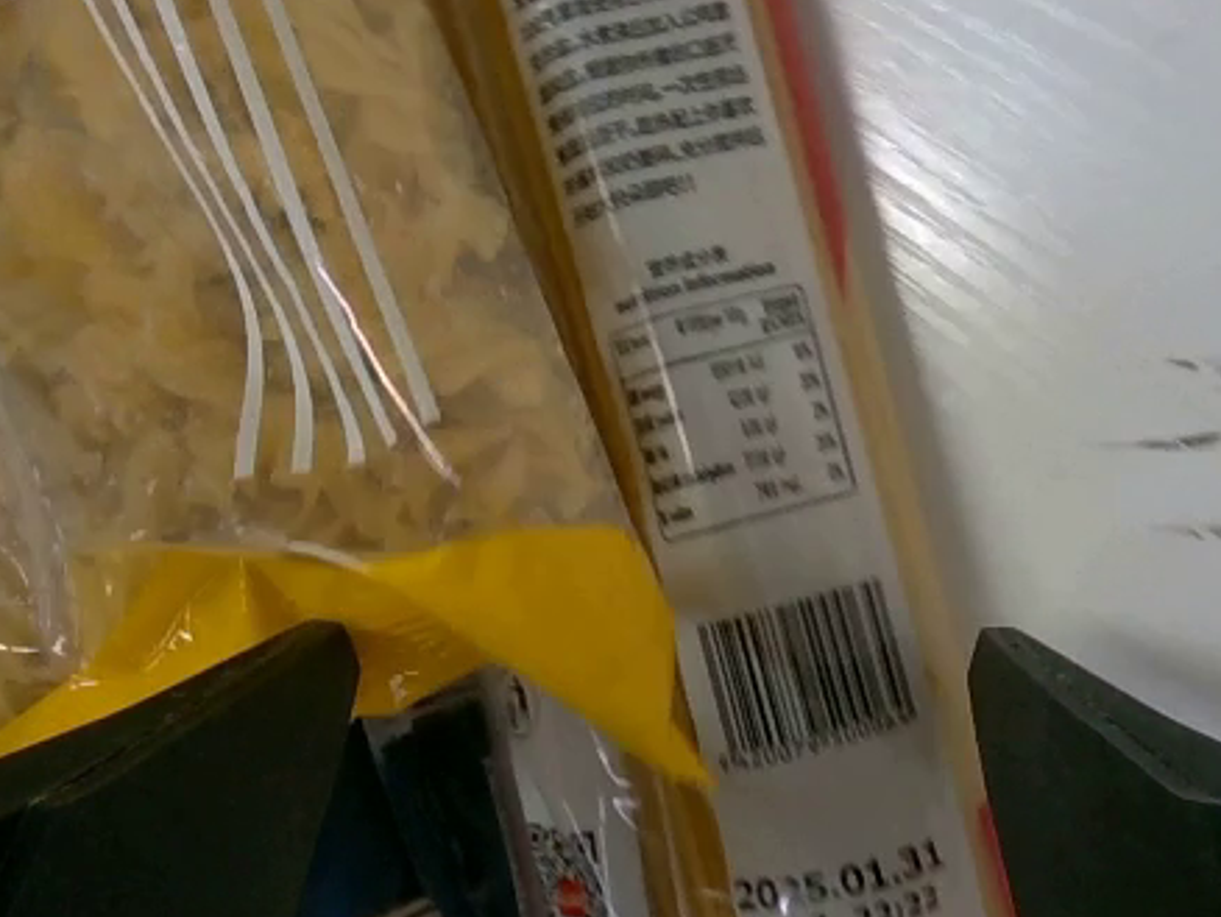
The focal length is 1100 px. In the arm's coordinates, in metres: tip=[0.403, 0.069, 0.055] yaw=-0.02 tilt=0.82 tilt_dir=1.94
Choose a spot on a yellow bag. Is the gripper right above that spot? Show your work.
Yellow bag: pixel (118, 408)
Spot straight below the gripper: (655, 651)
Error right in the picture ≈ -0.066 m
Error up in the picture ≈ 0.034 m
Picture right, in the arm's axes = (cos(yaw), sin(yaw)) = (cos(-0.02), sin(-0.02)) = (1.000, -0.020)
Picture up, in the arm's axes = (-sin(yaw), cos(yaw)) = (0.020, 1.000)
Move = error right · picture right + error up · picture up = -0.066 · (1.000, -0.020) + 0.034 · (0.020, 1.000) = (-0.065, 0.035) m
New position = tip + move = (0.403, 0.069) + (-0.065, 0.035) = (0.338, 0.104) m
Distance to move = √((-0.065)² + 0.035²) = 0.074 m
Lined up (within 0.02 m)? 0.074 ≥ 0.02, so no
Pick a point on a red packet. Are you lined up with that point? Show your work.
Red packet: pixel (759, 547)
Spot straight below the gripper: (655, 651)
Error right in the picture ≈ 0.013 m
Error up in the picture ≈ 0.014 m
Picture right, in the arm's axes = (cos(yaw), sin(yaw)) = (cos(-0.02), sin(-0.02)) = (1.000, -0.020)
Picture up, in the arm's axes = (-sin(yaw), cos(yaw)) = (0.020, 1.000)
Move = error right · picture right + error up · picture up = 0.013 · (1.000, -0.020) + 0.014 · (0.020, 1.000) = (0.013, 0.014) m
New position = tip + move = (0.403, 0.069) + (0.013, 0.014) = (0.416, 0.083) m
Distance to move = √(0.013² + 0.014²) = 0.019 m
Lined up (within 0.02 m)? 0.019 < 0.02, so yes
